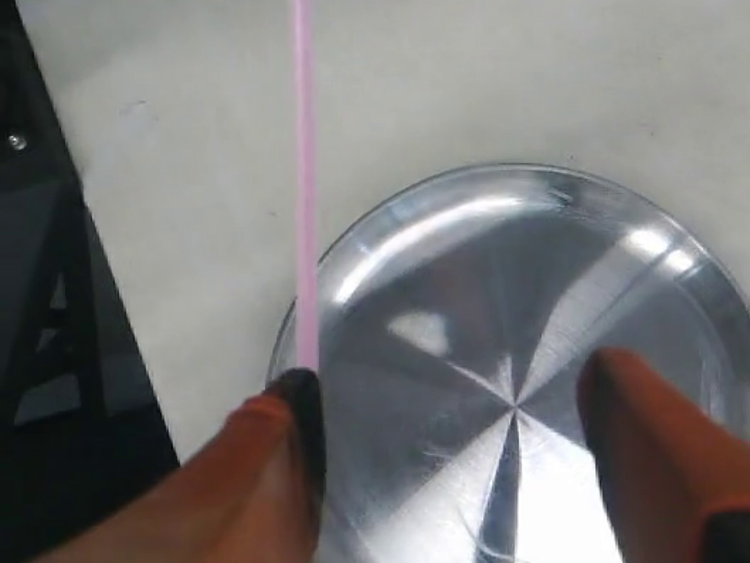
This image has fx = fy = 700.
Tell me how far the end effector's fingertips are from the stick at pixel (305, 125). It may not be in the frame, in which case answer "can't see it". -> The fingertips are 33.3 centimetres from the stick at pixel (305, 125).
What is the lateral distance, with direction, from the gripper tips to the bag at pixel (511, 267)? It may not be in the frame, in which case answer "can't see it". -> can't see it
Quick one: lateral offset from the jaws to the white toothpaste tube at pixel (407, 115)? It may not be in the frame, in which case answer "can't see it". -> can't see it
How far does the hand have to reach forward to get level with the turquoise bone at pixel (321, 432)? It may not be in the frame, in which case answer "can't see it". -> can't see it
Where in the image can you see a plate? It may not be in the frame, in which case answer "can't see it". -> (679, 282)
